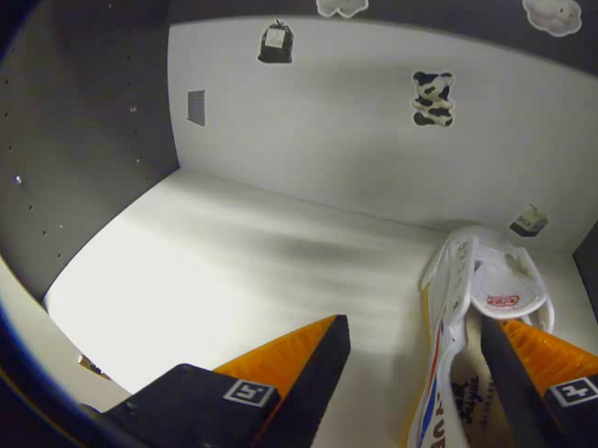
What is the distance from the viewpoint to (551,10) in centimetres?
9.8

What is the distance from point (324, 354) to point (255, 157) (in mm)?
241

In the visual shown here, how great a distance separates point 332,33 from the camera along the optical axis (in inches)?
7.46

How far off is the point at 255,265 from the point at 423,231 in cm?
16.4

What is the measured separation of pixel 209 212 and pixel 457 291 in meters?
0.250

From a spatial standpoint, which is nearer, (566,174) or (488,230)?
(566,174)

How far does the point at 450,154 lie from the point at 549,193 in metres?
0.106

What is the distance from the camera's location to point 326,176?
28.4cm

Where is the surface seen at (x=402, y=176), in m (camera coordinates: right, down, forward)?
(0.091, -0.048, 0.249)

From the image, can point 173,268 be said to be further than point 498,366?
Yes

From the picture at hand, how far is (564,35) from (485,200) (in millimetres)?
181

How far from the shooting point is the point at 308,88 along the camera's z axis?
23.1 cm

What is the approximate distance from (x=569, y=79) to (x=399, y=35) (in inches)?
5.50

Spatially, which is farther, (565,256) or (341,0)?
(565,256)

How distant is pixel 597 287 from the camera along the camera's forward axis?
164 mm

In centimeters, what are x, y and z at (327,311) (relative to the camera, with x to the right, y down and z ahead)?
(1.7, 7.3, 21.4)

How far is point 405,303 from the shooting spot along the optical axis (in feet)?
0.691

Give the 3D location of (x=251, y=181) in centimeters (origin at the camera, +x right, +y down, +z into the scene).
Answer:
(-5.5, -5.1, 33.3)

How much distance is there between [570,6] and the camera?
0.282 ft

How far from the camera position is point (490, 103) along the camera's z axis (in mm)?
172

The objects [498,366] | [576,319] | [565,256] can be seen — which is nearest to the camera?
[498,366]

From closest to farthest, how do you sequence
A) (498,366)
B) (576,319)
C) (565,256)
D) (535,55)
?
(498,366) < (535,55) < (576,319) < (565,256)

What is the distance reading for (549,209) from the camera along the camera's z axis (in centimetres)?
20.4
